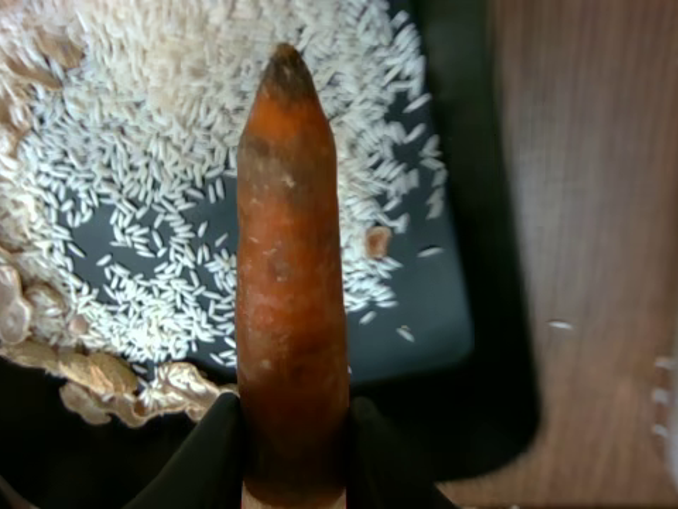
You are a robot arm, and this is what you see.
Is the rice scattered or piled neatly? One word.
Scattered
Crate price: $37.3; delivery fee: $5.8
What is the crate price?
The crate price is $37.3.
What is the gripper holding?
A carrot
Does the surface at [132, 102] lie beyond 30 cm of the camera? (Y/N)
N.
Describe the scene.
A gripper's dark fingers are at a carrot above a black tray scattered with white rice grains. Peanut shells lie along the left side of the tray. The tray sits on a brown wooden surface, where a few stray grains have fallen.
